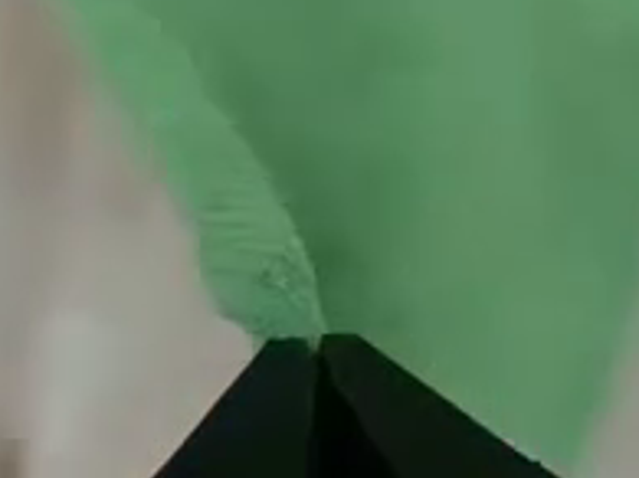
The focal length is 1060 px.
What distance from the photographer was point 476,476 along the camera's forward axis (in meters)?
0.075

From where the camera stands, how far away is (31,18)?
384mm

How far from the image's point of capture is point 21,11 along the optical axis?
0.383 m

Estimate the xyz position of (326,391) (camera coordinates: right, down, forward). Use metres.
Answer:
(0.000, 0.013, 0.093)

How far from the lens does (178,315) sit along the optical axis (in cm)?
39.1

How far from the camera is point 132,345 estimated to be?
38.9 cm

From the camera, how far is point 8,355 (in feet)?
1.251

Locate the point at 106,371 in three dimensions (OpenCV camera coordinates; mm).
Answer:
(-79, 49, 387)

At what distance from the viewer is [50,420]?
15.10 inches

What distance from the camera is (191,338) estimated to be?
0.392 meters

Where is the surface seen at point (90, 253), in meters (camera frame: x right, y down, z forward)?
(-0.085, 0.005, 0.386)

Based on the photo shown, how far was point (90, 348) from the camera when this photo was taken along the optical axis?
38.6cm
